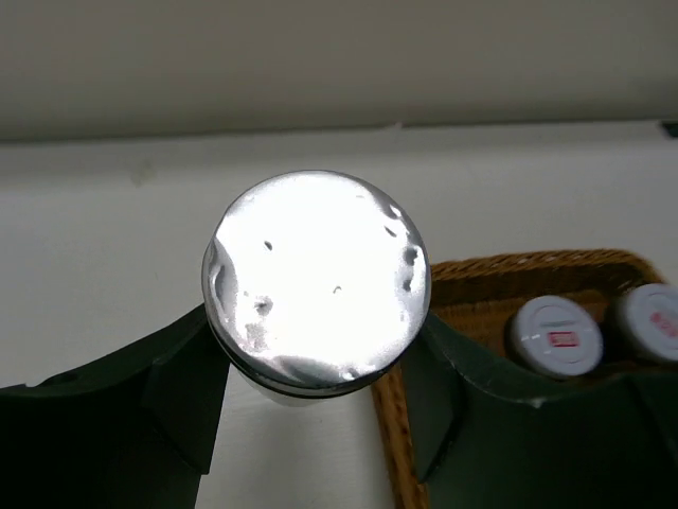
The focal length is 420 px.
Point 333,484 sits 33 cm from the camera.
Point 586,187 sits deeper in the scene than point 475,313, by 12 cm.
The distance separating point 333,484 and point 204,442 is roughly 25 cm.
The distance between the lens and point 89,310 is 37 cm.
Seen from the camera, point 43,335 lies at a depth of 35 cm.
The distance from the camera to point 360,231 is 11 cm.
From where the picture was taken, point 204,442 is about 11 cm away.
